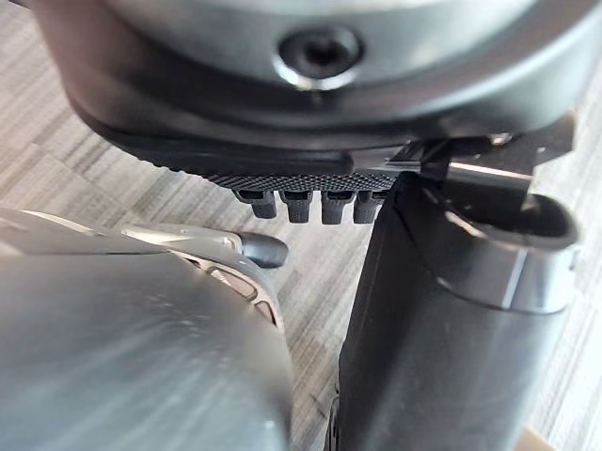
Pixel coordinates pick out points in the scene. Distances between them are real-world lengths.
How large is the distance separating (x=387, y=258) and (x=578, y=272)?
0.916m

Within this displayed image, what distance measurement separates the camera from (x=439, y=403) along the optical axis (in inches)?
2.12

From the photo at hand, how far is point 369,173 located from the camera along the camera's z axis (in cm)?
7.4

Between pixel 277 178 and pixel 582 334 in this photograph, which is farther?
pixel 582 334

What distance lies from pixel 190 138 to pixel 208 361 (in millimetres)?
110

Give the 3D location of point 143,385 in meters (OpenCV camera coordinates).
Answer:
(-0.062, 0.053, 0.102)

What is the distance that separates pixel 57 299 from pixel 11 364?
36mm

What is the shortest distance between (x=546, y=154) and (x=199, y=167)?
74mm

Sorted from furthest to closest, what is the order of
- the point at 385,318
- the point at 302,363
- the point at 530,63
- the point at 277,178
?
the point at 302,363
the point at 277,178
the point at 385,318
the point at 530,63

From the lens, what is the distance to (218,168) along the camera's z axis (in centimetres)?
7.1

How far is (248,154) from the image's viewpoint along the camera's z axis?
61mm

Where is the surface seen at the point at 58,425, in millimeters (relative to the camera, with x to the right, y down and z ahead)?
(-71, 51, 76)

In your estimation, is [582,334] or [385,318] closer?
[385,318]

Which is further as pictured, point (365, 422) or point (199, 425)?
point (199, 425)

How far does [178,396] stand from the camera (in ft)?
0.352

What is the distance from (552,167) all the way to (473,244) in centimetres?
91.7

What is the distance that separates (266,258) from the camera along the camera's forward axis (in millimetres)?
521

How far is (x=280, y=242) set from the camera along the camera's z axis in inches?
21.64

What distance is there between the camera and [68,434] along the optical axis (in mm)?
76

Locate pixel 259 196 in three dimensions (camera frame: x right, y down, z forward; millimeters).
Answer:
(-24, -19, 121)

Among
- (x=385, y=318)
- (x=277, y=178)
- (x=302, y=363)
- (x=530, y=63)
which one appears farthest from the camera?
(x=302, y=363)

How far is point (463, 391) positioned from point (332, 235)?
1.766 ft

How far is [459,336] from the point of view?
0.161 ft
